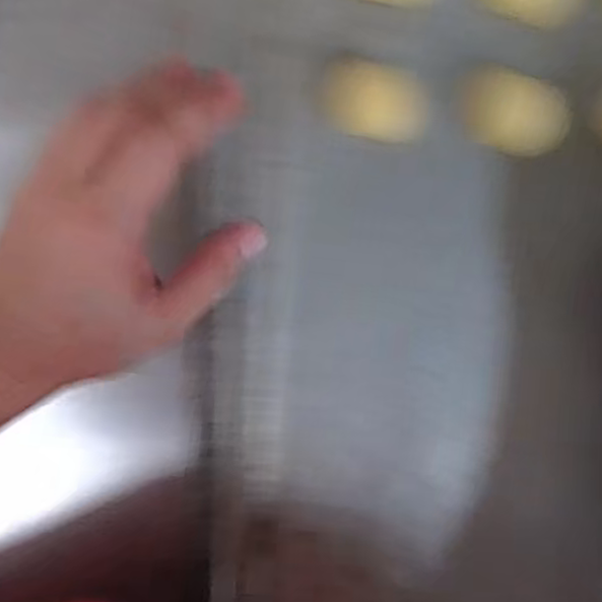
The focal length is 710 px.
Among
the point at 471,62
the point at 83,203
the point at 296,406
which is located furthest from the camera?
the point at 296,406

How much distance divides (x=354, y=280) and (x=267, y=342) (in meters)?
0.062

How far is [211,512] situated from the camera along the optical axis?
423mm

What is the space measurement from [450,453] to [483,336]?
0.071m

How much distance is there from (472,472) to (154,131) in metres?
0.251

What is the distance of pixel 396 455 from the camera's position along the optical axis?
41.1 centimetres

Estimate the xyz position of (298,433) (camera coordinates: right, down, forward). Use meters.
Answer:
(0.000, 0.078, 0.416)

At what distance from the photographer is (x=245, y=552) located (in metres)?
0.419

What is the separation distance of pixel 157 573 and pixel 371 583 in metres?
0.130

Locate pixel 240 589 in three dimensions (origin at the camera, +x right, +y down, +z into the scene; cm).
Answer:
(-3.5, 17.0, 42.1)

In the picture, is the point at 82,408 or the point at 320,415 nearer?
the point at 320,415

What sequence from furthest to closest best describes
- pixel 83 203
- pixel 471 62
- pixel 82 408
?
pixel 82 408
pixel 471 62
pixel 83 203

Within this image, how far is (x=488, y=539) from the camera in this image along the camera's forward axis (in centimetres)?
43.3

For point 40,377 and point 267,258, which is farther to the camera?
point 267,258

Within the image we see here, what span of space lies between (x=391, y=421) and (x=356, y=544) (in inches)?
2.99

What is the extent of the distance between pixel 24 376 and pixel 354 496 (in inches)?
7.70

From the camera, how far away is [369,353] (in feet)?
1.358

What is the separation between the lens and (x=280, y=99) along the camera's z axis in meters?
0.392

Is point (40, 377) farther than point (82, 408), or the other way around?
point (82, 408)

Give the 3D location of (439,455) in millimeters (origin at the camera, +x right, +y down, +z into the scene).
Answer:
(81, 90, 405)

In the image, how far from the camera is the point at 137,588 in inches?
17.59

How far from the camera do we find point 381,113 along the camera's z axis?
0.382 metres

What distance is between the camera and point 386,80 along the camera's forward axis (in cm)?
37.8
